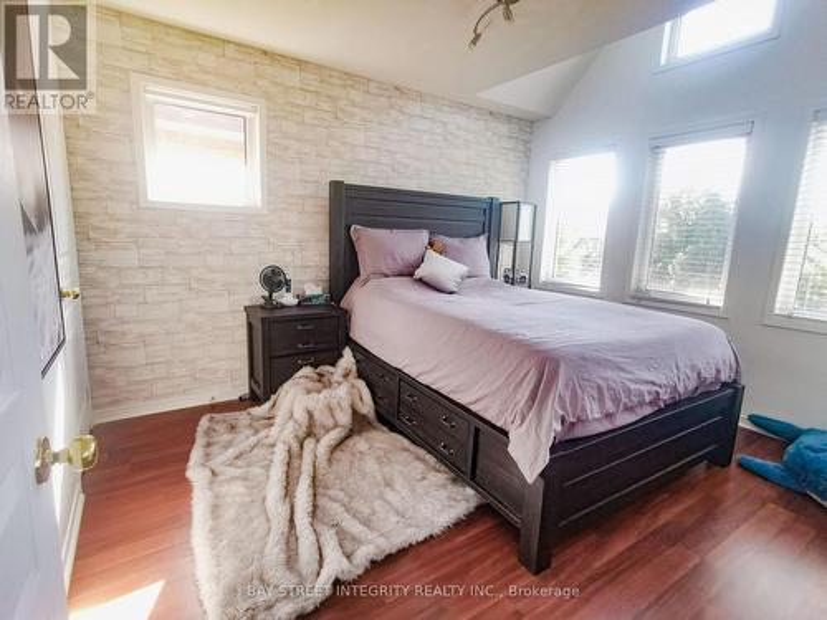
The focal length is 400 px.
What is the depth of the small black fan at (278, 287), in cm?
287.5
